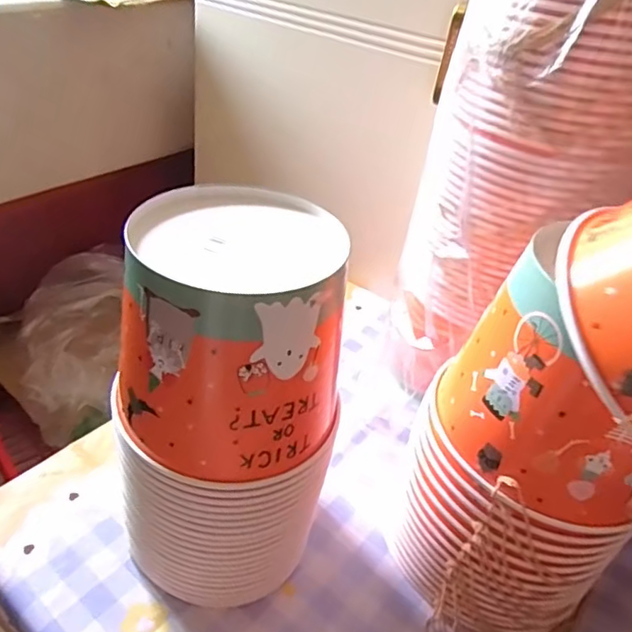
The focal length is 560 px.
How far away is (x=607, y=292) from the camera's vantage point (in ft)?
0.980

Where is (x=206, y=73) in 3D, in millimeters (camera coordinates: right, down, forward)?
(-182, -395, 905)

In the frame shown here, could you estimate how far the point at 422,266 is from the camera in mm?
549

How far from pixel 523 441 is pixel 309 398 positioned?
133 mm

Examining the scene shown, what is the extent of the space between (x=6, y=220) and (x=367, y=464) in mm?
683

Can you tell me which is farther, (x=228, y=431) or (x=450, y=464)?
(x=450, y=464)

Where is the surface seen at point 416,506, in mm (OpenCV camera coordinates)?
(80, 156, 471)

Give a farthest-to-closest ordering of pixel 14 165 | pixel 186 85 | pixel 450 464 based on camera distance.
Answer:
pixel 186 85
pixel 14 165
pixel 450 464

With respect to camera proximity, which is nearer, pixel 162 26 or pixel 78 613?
pixel 78 613

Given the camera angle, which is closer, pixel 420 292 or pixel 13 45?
pixel 420 292

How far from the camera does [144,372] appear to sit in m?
0.320

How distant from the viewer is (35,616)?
392 mm

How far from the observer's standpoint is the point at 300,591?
450 millimetres

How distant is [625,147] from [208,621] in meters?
0.467

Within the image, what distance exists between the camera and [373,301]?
0.816 meters

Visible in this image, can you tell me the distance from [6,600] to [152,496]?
164 millimetres

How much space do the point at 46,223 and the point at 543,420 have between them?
2.843ft

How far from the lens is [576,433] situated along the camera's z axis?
338 mm

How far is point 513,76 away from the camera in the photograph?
0.427 meters

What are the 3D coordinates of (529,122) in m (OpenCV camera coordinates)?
(0.155, -0.142, 0.437)

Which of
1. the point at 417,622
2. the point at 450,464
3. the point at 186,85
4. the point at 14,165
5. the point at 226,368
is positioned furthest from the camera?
the point at 186,85

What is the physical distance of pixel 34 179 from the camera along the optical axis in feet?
3.174

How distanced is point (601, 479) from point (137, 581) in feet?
1.108
